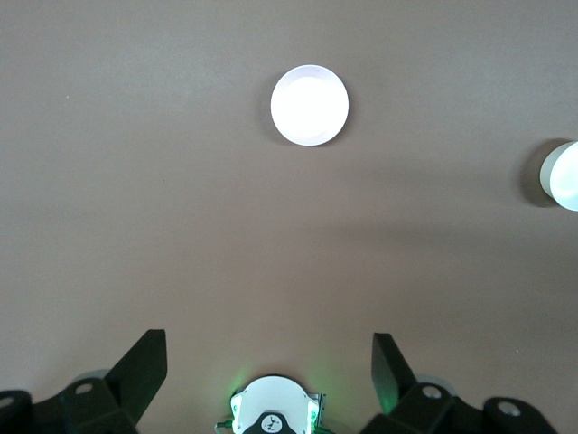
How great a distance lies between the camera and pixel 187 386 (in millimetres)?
744

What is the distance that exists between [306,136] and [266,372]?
48.3 cm

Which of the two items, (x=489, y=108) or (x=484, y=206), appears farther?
(x=484, y=206)

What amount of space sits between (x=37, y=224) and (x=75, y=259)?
0.302ft

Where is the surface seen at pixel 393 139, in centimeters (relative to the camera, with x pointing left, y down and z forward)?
(-17.1, -13.7, 58.8)

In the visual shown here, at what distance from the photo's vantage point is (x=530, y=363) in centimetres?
68.6

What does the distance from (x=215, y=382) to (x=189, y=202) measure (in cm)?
38.9

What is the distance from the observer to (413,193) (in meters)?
0.611

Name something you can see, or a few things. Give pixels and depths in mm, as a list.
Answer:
- pink bowl (309, 105): 574 mm
- white bowl (562, 176): 562 mm

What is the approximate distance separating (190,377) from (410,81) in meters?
0.711

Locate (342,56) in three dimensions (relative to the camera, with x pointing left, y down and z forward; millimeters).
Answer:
(-81, -262, 557)

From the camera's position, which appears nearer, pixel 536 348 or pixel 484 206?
pixel 484 206

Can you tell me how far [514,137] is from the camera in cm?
57.8

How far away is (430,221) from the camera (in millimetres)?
622

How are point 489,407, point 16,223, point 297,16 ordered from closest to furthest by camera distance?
point 489,407 < point 297,16 < point 16,223

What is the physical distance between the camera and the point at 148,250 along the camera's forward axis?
660 mm

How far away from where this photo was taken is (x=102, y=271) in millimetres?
676

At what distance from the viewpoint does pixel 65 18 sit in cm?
55.3
